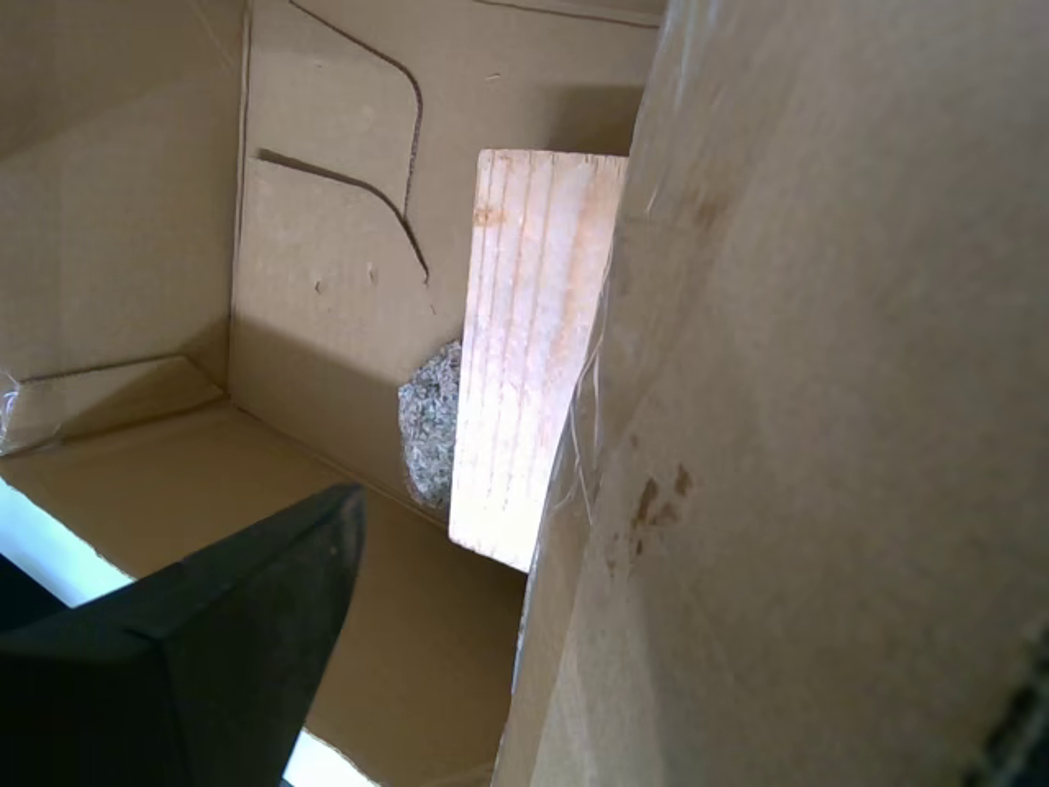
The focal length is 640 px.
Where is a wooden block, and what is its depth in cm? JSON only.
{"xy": [544, 205], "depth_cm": 17.0}
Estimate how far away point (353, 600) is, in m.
0.22
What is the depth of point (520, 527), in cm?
19.5
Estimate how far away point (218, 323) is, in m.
0.30
